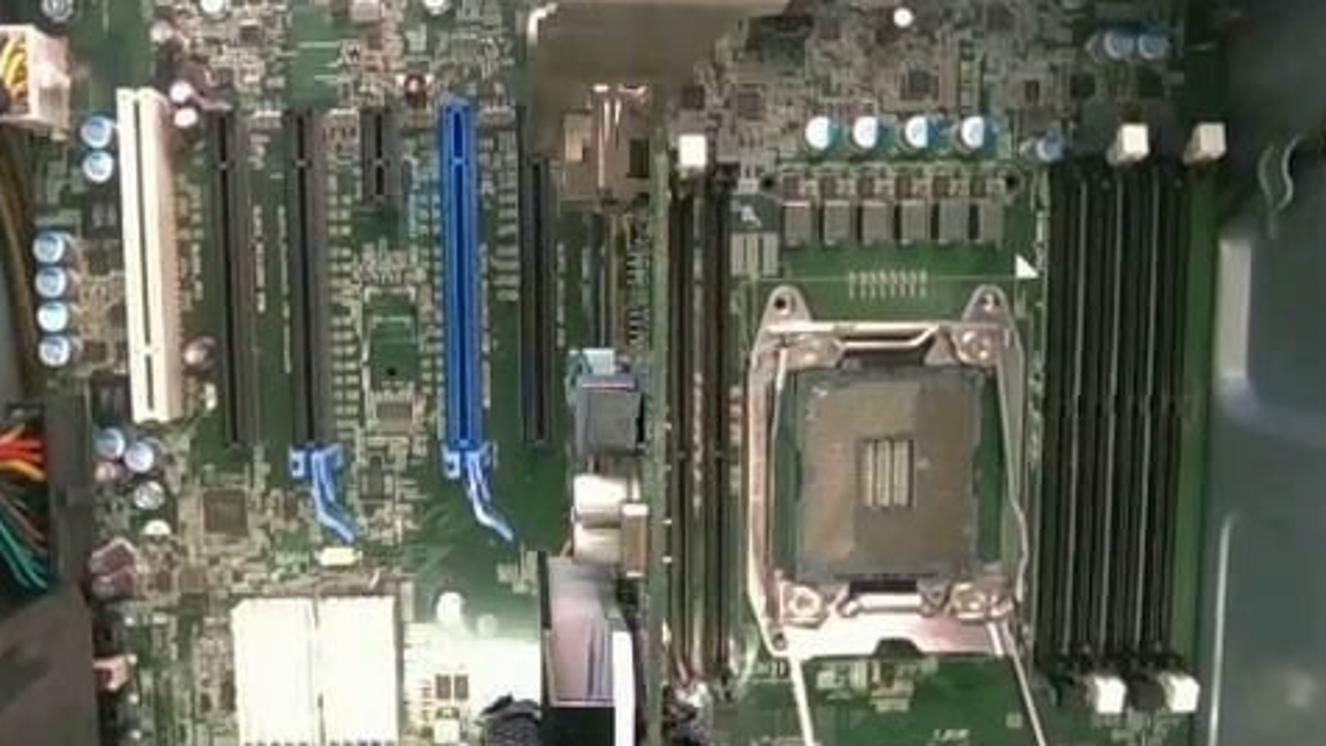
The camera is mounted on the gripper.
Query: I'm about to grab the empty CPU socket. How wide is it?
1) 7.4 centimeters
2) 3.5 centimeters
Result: 1
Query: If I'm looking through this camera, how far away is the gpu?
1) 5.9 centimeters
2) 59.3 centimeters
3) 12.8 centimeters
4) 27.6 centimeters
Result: 3
